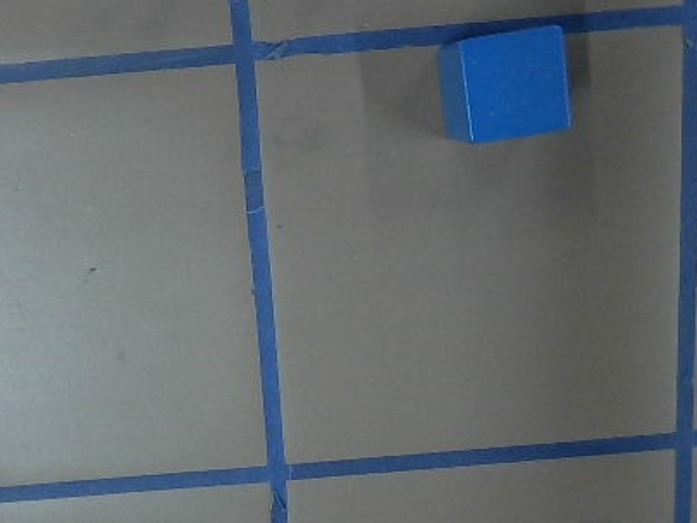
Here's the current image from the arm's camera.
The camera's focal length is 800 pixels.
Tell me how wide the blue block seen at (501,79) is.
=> about 2.4 in
